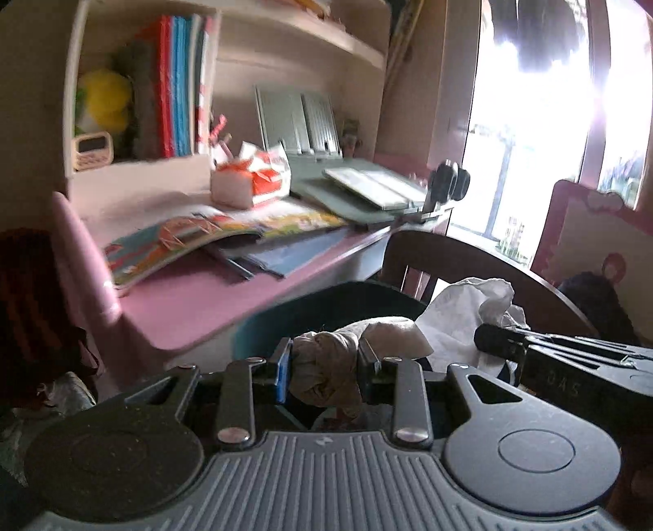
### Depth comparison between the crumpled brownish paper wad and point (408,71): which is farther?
point (408,71)

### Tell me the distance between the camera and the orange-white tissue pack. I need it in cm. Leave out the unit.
46.1

